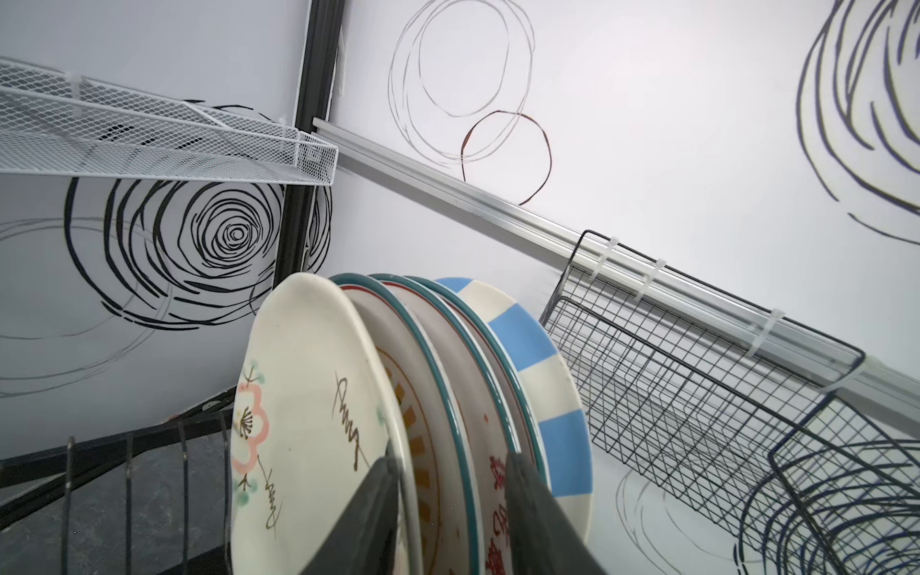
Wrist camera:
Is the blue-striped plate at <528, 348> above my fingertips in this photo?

Yes.

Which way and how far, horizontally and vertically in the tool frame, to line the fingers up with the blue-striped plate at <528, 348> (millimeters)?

Right: 47 mm; down: 26 mm.

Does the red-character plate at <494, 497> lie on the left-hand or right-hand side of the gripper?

Right.

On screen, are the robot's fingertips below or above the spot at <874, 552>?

Above.

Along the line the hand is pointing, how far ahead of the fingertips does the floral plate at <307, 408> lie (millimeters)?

Approximately 55 mm.

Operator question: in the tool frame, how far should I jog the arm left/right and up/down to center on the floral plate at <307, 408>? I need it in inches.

Left: 2.7 in; down: 1.3 in.

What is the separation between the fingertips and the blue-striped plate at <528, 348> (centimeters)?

Approximately 10.3 cm.

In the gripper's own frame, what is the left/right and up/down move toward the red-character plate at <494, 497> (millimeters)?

Right: 18 mm; down: 31 mm.

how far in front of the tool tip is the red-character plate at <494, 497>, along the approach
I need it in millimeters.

Approximately 11 mm.

